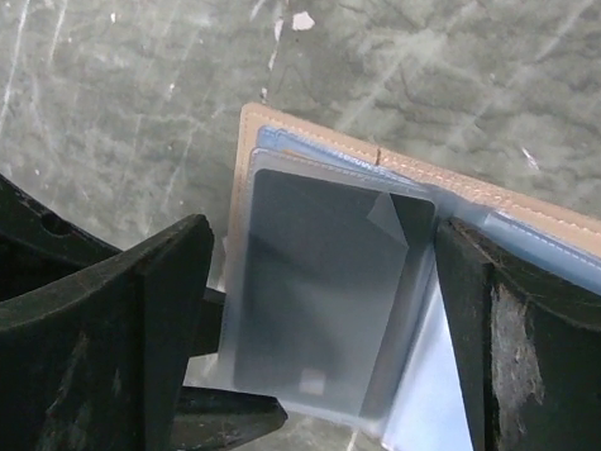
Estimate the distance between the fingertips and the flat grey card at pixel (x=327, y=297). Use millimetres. Approx. 28 mm
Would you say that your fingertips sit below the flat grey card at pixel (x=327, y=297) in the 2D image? No
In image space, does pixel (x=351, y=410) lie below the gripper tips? Yes
